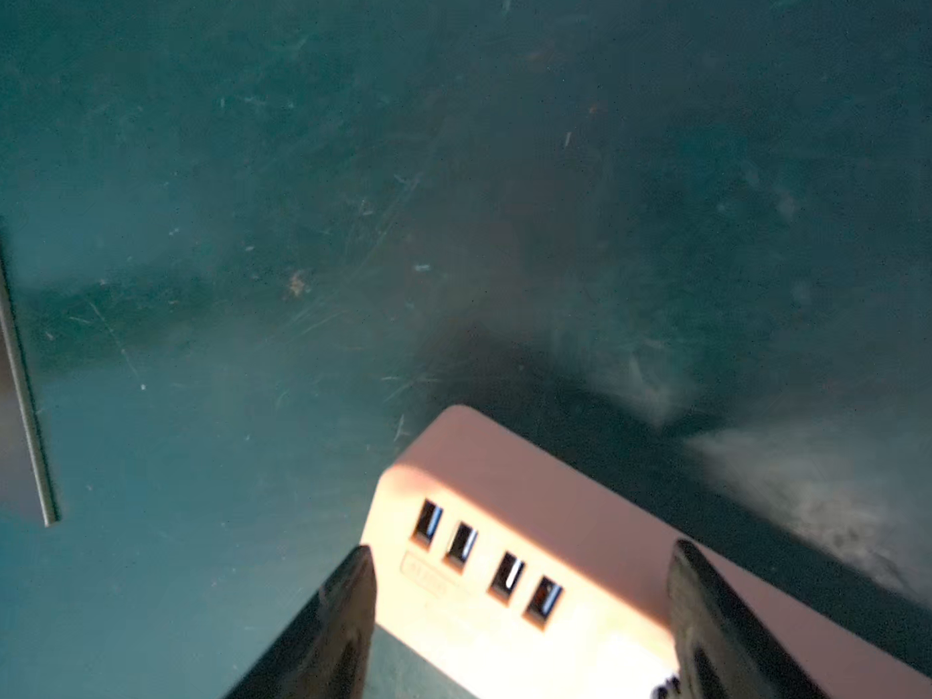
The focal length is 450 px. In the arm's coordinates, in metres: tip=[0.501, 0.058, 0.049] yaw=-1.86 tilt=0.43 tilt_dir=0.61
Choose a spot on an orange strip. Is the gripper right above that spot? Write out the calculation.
Orange strip: at (564, 501)
Going straight down, the gripper lands at: (521, 562)
Error right in the picture ≈ 0.007 m
Error up in the picture ≈ 0.009 m
Picture right, in the arm's axes = (cos(yaw), sin(yaw)) = (cos(-1.86), sin(-1.86)) = (-0.285, -0.958)
Picture up, in the arm's axes = (-sin(yaw), cos(yaw)) = (0.958, -0.285)
Move = error right × picture right + error up × picture up = 0.007 × (-0.285, -0.958) + 0.009 × (0.958, -0.285) = (0.007, -0.009) m
New position = tip + move = (0.501, 0.058) + (0.007, -0.009) = (0.508, 0.049) m
Length of the move = √(0.007² + (-0.009)²) = 0.011 m
Lined up (within 0.02 m)? 0.011 < 0.02, so yes
